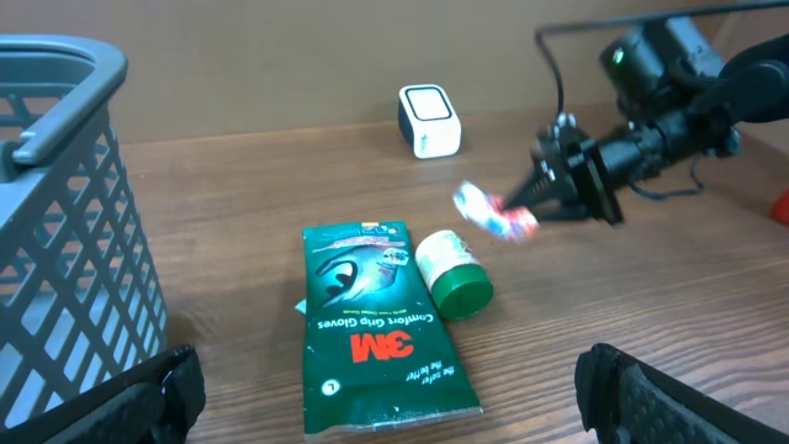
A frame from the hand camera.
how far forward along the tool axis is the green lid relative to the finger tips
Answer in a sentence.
Moving straight along its axis, the tool tip reaches the level of the green lid after 27.6 cm.
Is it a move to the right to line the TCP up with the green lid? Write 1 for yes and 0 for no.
1
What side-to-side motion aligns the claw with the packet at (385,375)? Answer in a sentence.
Measured sideways from the fingers, the position of the packet at (385,375) is 0.9 cm to the left.
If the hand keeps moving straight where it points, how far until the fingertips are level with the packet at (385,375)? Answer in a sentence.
Ignoring sideways offset, the packet at (385,375) is ahead of the fingertips along the approach axis by 17.7 cm.
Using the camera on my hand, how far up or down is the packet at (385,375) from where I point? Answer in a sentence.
From the hand camera's perspective, the packet at (385,375) is offset from the gripper centerline by 19.3 cm down.
